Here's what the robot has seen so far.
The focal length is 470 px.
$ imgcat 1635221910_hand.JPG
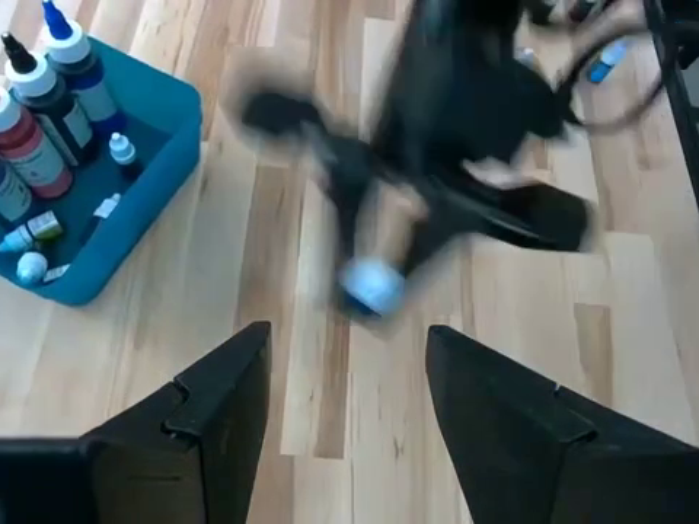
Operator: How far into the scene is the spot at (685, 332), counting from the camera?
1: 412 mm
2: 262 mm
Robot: 1
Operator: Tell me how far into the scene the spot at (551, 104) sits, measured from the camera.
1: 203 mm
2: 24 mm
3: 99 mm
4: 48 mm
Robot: 1
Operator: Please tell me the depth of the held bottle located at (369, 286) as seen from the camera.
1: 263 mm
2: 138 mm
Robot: 1
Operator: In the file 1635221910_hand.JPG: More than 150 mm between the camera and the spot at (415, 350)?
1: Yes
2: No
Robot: 1
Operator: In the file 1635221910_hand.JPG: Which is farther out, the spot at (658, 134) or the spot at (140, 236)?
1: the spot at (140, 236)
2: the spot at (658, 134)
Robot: 2
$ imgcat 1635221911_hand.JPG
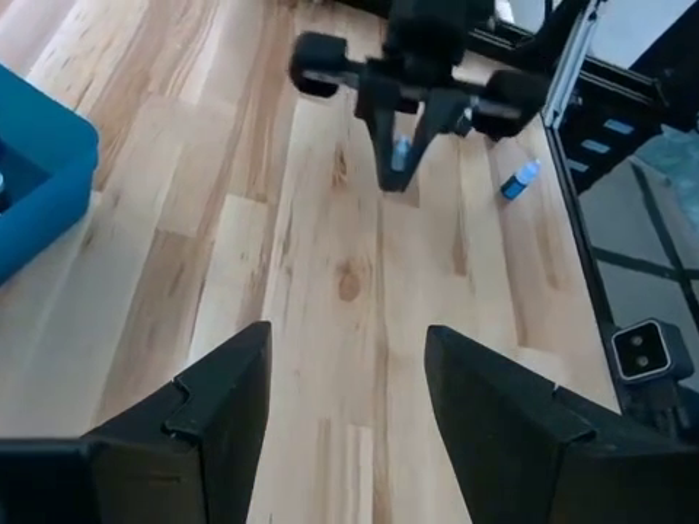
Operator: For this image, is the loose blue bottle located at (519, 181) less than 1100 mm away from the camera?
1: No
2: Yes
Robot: 2
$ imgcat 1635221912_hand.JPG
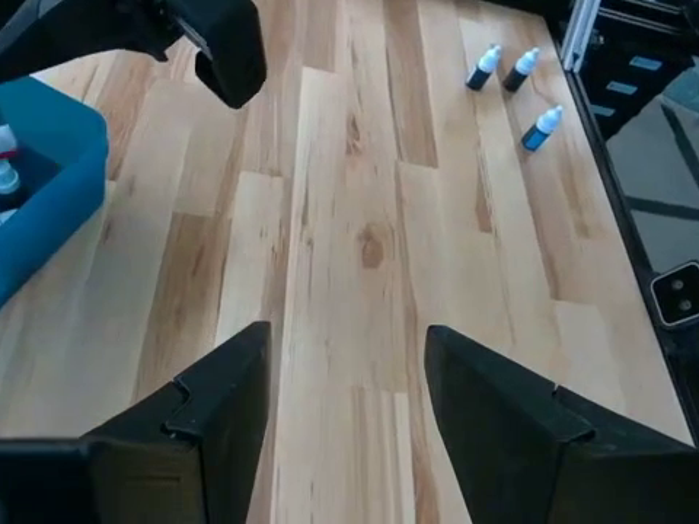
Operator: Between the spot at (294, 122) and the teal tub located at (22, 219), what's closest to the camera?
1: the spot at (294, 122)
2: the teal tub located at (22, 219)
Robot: 2
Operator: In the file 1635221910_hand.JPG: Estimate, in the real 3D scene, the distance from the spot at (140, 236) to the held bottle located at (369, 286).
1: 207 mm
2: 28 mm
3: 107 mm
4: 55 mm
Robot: 1
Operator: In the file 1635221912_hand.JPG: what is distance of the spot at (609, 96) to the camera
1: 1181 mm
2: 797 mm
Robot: 2
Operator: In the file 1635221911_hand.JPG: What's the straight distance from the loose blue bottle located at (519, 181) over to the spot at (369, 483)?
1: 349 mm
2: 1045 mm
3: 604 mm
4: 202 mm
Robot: 1
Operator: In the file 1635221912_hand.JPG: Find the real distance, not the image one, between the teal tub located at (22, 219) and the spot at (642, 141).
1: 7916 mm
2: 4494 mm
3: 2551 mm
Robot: 3
